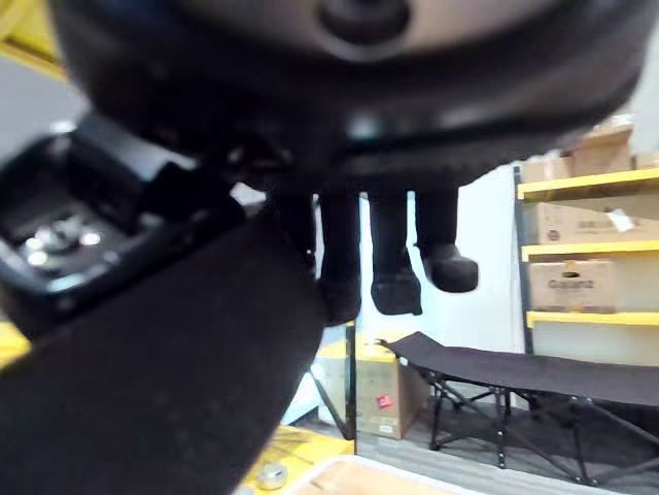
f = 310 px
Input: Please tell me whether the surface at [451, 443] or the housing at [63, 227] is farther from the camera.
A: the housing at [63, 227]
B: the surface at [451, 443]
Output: B
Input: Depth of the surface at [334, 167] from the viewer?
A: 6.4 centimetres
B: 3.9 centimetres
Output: A
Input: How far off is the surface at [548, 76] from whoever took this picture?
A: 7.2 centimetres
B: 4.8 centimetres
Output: B
